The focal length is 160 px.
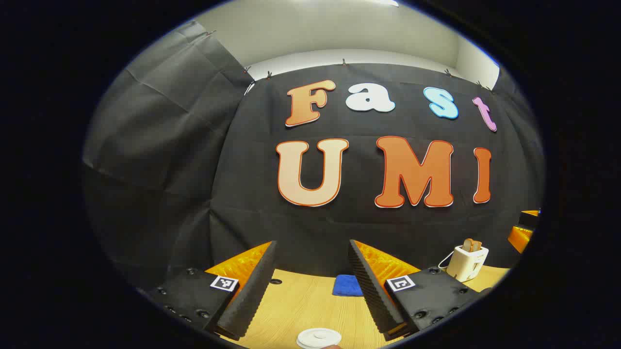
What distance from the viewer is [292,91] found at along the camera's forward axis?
0.744 m

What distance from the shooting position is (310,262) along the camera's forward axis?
2.023 ft

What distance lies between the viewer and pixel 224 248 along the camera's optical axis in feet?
2.059

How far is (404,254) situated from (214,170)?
3.210ft

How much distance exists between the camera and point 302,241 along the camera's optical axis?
635 mm

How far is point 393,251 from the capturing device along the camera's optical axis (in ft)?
1.665

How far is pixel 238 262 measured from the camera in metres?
0.092

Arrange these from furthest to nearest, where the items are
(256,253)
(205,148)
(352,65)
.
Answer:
(352,65)
(205,148)
(256,253)

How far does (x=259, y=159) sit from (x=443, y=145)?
2.769ft

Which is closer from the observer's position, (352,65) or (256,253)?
(256,253)

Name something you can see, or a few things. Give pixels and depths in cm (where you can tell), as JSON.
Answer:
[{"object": "wooden table", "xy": [301, 306]}, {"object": "blue cloth", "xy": [347, 286], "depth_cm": 46.2}, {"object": "white toaster", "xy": [467, 263]}]

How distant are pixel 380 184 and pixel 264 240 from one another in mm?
582

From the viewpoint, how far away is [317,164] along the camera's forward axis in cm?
66.2

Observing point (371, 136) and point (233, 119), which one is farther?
point (233, 119)

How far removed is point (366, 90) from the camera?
67.8 centimetres

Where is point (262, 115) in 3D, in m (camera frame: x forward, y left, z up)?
(0.750, 0.268, 0.384)

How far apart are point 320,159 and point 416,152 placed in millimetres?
413

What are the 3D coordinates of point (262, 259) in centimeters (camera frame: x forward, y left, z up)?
(10.4, 4.0, -7.5)
